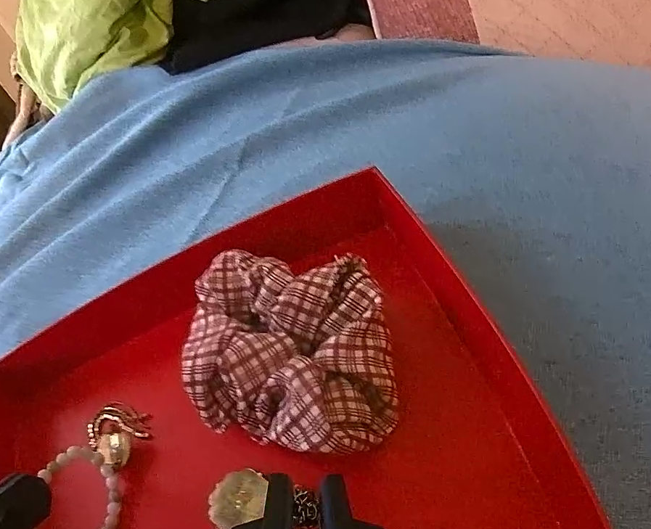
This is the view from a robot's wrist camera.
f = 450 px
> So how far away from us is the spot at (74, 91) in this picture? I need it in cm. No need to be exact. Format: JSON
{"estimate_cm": 48}
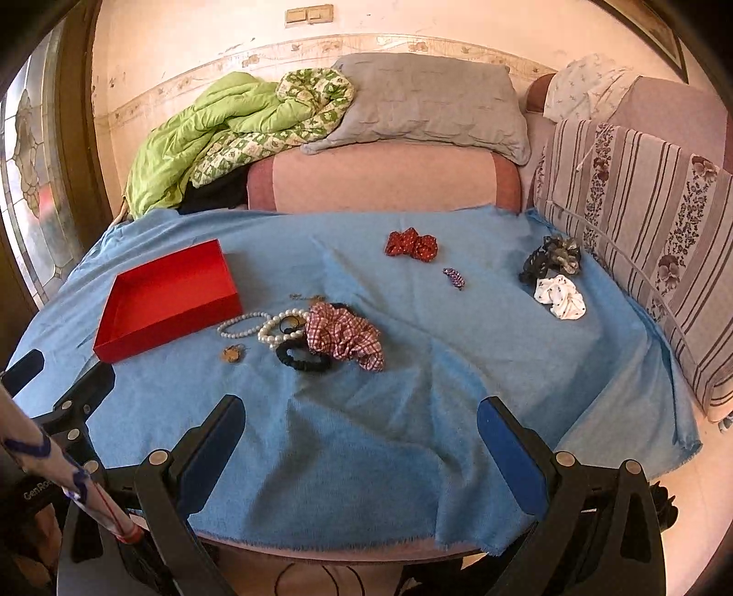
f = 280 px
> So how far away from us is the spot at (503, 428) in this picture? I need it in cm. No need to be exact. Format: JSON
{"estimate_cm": 8}
